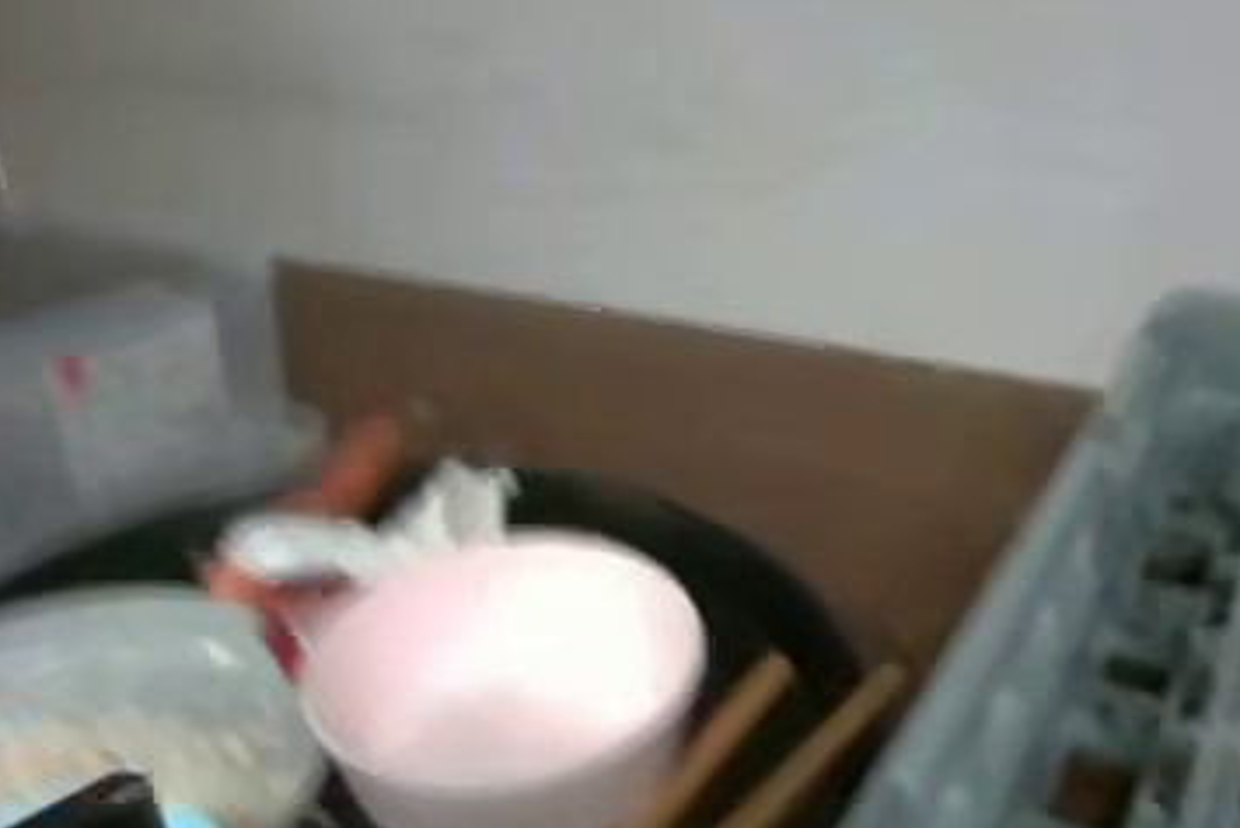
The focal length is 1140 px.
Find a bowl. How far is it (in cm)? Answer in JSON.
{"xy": [497, 686], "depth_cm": 39.3}
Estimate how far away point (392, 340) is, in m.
0.73
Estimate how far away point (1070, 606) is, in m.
0.33
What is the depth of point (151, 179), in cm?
92.1
